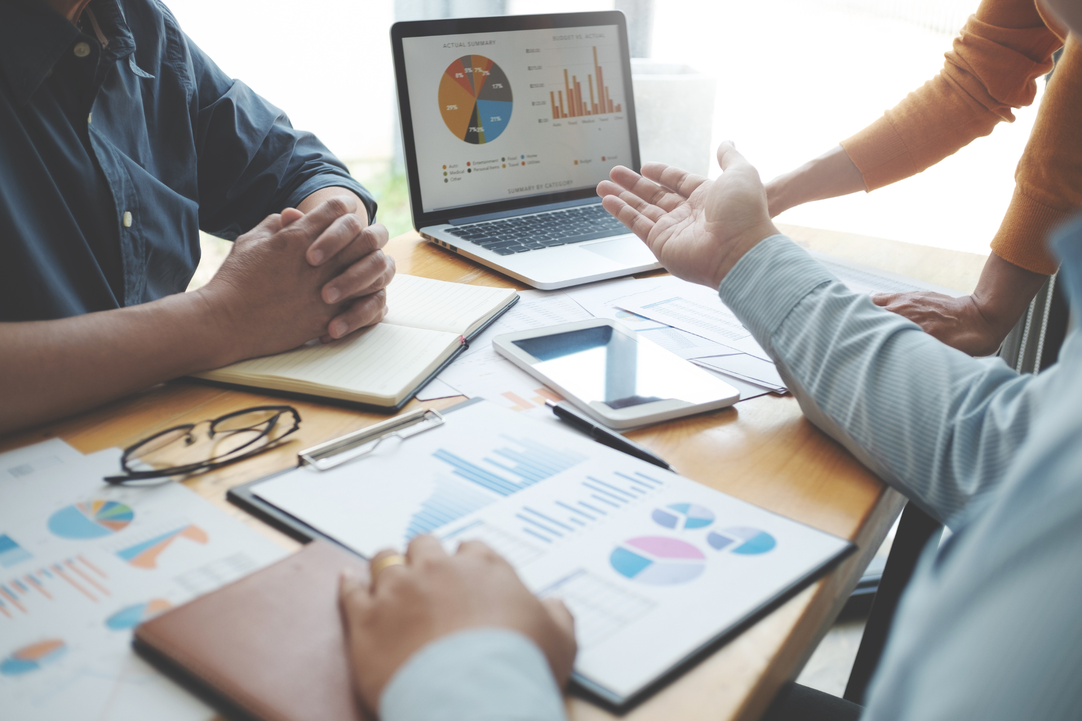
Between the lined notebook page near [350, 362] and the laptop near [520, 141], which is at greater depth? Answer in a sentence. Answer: Between the laptop near [520, 141] and the lined notebook page near [350, 362], the one that lies farther from the camera is the laptop.
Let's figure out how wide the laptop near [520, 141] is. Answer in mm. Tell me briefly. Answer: Edge to edge, the laptop near [520, 141] spans 302 millimeters.
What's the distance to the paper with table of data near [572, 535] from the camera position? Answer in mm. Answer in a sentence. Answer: The paper with table of data near [572, 535] sits 536 millimeters from the camera.
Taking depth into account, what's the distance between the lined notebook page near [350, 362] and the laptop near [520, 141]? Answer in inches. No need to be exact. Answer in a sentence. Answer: The straight-line distance between the lined notebook page near [350, 362] and the laptop near [520, 141] is 21 inches.
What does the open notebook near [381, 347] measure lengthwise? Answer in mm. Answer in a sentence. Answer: The overall length of the open notebook near [381, 347] works out to 277 millimeters.
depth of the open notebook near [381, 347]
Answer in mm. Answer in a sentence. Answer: From the lens, the open notebook near [381, 347] is about 769 millimeters away.
